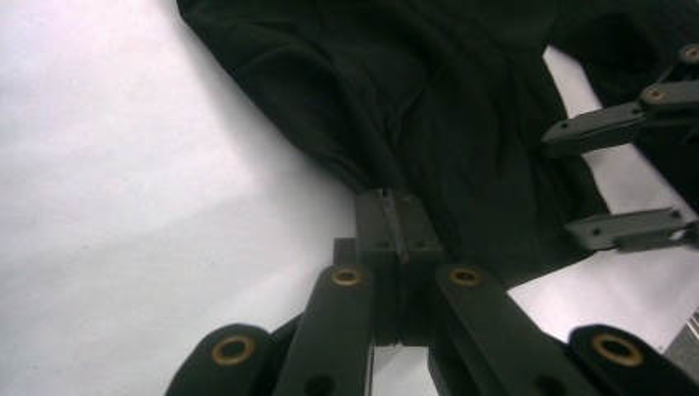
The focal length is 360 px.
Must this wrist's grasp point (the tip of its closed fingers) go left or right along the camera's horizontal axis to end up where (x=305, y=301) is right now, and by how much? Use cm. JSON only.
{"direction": "left", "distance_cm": 2.5}

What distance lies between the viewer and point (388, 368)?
0.13 meters

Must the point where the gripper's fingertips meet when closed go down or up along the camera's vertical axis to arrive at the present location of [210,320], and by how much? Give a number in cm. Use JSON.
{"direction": "down", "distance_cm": 3.2}

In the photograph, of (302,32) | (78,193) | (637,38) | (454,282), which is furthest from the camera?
(637,38)

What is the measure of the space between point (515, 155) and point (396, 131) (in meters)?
0.07

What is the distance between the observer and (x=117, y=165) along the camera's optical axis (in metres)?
0.12

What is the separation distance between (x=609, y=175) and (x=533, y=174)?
0.197ft

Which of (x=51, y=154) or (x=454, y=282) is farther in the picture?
(x=51, y=154)

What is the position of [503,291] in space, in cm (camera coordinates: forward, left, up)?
(6.6, -2.9, -1.7)

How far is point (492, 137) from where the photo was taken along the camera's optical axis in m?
0.18

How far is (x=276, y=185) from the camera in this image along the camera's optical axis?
13.7 centimetres

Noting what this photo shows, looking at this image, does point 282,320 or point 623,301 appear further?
point 623,301

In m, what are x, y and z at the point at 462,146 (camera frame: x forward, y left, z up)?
(0.171, -0.054, 0.025)

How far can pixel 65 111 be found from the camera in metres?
0.12

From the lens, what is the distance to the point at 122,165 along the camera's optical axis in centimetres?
12.1

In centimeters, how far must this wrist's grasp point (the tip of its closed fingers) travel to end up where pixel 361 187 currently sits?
1.9

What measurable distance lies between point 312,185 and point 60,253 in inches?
3.26

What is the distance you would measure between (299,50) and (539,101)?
0.14 m

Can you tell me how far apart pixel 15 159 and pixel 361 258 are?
0.379ft

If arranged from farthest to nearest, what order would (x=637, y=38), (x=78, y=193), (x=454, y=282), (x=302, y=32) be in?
1. (x=637, y=38)
2. (x=302, y=32)
3. (x=78, y=193)
4. (x=454, y=282)

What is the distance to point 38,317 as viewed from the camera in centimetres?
10.1

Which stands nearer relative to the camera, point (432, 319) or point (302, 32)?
point (432, 319)

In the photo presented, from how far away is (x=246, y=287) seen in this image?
0.12m

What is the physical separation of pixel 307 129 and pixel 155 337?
0.08 m

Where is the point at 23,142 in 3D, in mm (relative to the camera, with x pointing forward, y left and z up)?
(114, 105, 18)

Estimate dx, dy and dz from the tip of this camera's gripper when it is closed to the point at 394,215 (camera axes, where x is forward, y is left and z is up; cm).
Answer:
(-2.1, -0.2, 0.3)

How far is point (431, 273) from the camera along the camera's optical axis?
0.253 feet
